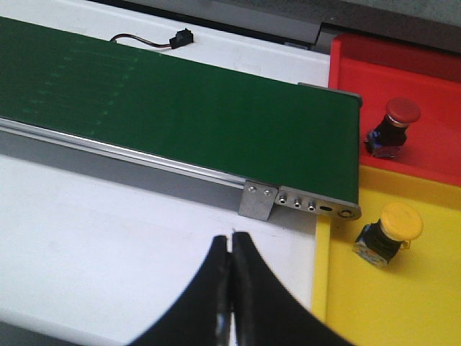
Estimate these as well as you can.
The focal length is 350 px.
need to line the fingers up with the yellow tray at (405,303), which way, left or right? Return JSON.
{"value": "right"}
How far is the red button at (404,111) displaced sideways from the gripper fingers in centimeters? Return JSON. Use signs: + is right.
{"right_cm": 19.1}
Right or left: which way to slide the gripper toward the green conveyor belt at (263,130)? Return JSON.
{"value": "right"}
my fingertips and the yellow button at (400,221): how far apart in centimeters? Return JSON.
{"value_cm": 25.2}
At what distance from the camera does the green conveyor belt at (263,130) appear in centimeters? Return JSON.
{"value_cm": 37.8}
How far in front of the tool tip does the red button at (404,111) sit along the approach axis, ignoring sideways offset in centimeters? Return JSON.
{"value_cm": 29.8}
